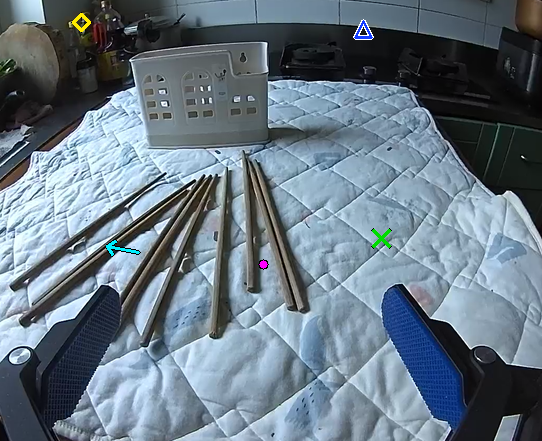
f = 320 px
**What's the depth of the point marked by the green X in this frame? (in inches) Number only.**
12.2

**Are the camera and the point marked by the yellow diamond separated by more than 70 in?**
No

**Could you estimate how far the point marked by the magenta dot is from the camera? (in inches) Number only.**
11.3

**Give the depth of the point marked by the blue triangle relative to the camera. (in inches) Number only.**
41.8

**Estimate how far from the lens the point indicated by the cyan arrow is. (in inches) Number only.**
11.7

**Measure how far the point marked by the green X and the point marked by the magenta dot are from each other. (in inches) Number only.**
4.8

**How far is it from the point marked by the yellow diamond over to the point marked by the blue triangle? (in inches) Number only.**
41.6

